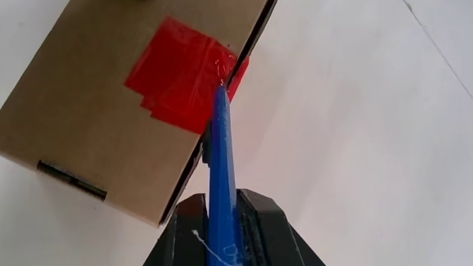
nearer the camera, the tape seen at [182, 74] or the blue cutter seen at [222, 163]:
the blue cutter
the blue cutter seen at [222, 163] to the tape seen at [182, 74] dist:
3 in
